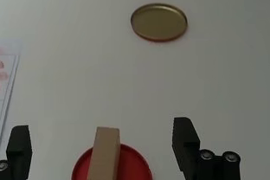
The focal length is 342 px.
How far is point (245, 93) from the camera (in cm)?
32.7
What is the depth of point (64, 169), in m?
0.29
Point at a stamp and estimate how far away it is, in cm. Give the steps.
Position in the image: (104, 161)
Edges: (90, 162), (117, 165)
Apparent span = √((117 - 90)² + (165 - 162)²) = 27 px
True span ≈ 2.0 cm
Depth = focal length × true span / apparent span = 342 × 2.0 / 27 = 25.3 cm
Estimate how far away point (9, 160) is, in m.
0.16
